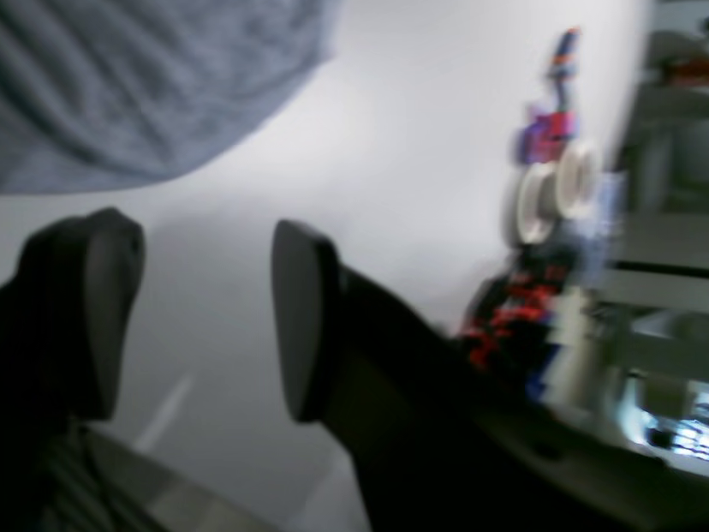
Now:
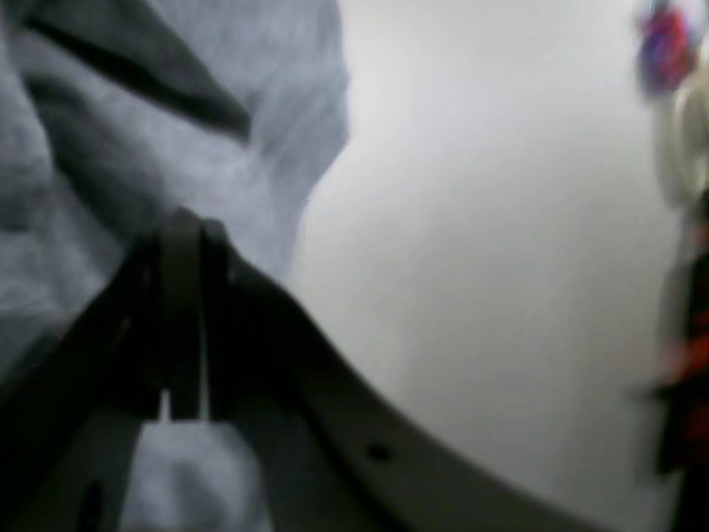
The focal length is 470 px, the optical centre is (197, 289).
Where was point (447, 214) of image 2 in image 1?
[369, 112]
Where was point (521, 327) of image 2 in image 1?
[386, 216]
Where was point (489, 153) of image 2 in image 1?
[401, 102]
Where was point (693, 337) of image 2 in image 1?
[483, 320]
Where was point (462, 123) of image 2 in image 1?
[393, 73]
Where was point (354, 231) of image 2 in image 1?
[323, 74]
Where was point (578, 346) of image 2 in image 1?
[414, 261]
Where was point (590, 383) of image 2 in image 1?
[413, 292]
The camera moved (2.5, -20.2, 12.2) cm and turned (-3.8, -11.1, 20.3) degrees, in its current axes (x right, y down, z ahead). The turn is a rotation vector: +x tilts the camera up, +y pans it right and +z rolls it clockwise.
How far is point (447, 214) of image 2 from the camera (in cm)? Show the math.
Match in image 1: (369, 112)
Lens distortion: small
Without the rotation = (369, 112) rotated by (3.8, 11.1, -20.3) degrees = (397, -13)
Disparity in y = -13 − 214 = -227 px
Pixels from centre = -13 − 289 = -302 px
Depth = (focal length × move down − pixels from centre × move ahead) / disparity = (470 × (-20.2) − (-302) × 12.2) / (-227) = (-9494 − (-3684.4)) / (-227) = -5809.6 / (-227) = 25.6 cm
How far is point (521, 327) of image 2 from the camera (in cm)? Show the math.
Match in image 1: (386, 216)
Lens distortion: small
Without the rotation = (386, 216) rotated by (3.8, 11.1, -20.3) degrees = (456, 89)
Disparity in y = 89 − 327 = -238 px
Pixels from centre = 89 − 289 = -200 px
Depth = (focal length × move down − pixels from centre × move ahead) / disparity = (470 × (-20.2) − (-200) × 12.2) / (-238) = (-9494 − (-2440)) / (-238) = -7054 / (-238) = 29.6 cm
